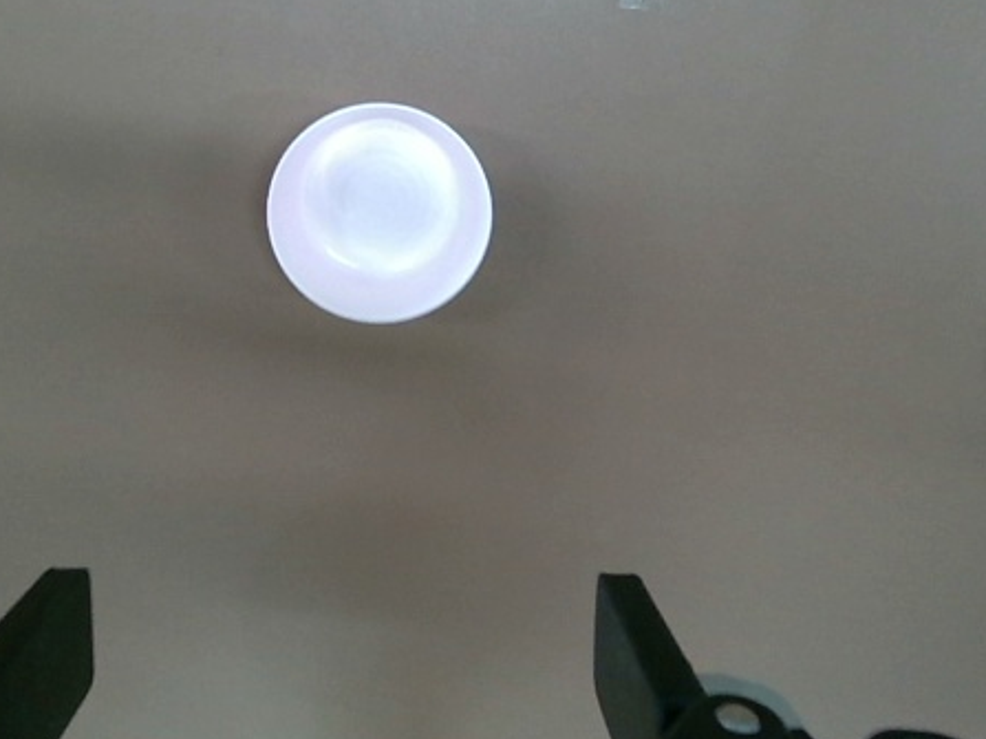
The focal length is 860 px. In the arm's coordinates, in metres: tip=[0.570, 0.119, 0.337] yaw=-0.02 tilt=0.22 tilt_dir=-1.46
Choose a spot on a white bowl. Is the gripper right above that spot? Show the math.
White bowl: at (378, 199)
Spot straight below the gripper: (364, 191)
Error right in the picture ≈ 0.007 m
Error up in the picture ≈ -0.005 m
Picture right, in the arm's axes = (cos(yaw), sin(yaw)) = (cos(-0.02), sin(-0.02)) = (1.000, -0.020)
Picture up, in the arm's axes = (-sin(yaw), cos(yaw)) = (0.020, 1.000)
Move = error right × picture right + error up × picture up = 0.007 × (1.000, -0.020) + (-0.005) × (0.020, 1.000) = (0.007, -0.005) m
Target = tip + move = (0.570, 0.119) + (0.007, -0.005) = (0.577, 0.114) m
Length of the move = √(0.007² + (-0.005)²) = 0.009 m
Lined up (within 0.02 m)? 0.009 < 0.02, so yes
